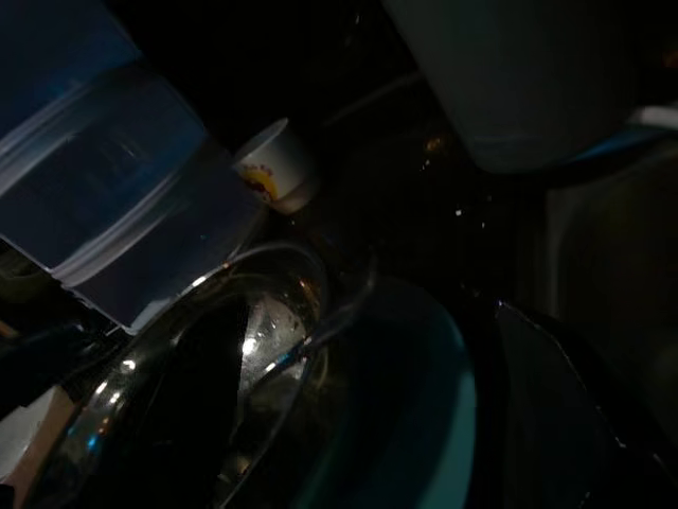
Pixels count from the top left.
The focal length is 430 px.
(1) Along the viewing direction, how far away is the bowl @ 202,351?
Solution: 83 mm
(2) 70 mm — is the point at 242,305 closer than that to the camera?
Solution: no
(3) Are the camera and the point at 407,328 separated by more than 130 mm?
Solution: yes
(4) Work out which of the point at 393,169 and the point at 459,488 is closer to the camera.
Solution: the point at 459,488
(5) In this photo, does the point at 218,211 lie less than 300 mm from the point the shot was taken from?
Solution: no
